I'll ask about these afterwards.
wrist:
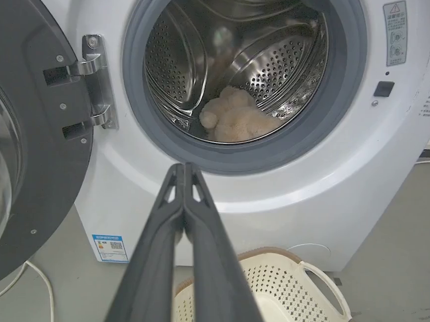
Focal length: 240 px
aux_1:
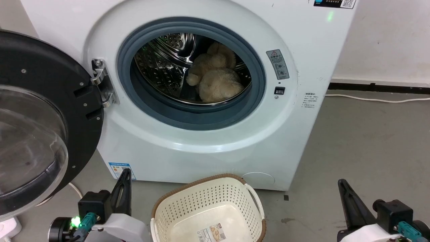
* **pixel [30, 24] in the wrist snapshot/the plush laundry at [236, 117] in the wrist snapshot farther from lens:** plush laundry at [236, 117] in the wrist snapshot
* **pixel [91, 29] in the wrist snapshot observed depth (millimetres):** 298
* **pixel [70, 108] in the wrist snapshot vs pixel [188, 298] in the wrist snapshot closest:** pixel [70, 108] in the wrist snapshot
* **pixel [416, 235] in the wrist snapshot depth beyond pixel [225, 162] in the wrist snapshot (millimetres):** 327
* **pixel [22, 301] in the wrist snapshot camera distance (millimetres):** 519
